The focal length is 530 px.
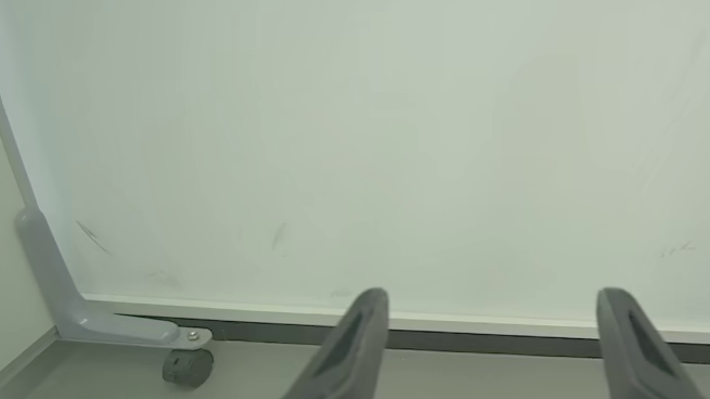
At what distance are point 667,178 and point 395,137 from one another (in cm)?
36.2

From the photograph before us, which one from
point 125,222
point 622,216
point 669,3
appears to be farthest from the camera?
point 125,222

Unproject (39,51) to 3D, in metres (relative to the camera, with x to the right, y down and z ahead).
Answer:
(-0.361, -0.168, 0.741)

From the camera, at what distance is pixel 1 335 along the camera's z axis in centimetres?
71.2

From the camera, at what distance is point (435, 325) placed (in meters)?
0.785

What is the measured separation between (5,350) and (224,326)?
262 mm

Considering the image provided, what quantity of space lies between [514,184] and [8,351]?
66.1cm

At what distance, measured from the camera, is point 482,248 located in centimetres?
72.8

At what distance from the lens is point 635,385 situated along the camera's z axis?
0.085 m

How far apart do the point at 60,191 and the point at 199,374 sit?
306 mm

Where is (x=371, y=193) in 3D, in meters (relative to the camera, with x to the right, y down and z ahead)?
(0.024, -0.007, 0.730)

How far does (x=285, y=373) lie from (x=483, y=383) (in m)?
0.296

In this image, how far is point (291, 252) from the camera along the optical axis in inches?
31.01

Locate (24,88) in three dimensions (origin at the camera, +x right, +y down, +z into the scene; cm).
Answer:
(-39.1, -12.9, 76.3)

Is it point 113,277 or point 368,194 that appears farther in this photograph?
point 113,277

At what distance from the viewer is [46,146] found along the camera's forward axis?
2.591 ft

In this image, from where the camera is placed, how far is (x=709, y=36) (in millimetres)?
569

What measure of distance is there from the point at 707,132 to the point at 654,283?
22.8cm

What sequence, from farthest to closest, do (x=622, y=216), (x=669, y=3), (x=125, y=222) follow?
1. (x=125, y=222)
2. (x=622, y=216)
3. (x=669, y=3)

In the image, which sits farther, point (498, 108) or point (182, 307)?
point (182, 307)

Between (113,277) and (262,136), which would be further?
(113,277)

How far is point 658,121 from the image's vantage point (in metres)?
0.616

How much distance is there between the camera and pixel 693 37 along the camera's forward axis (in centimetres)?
57.4
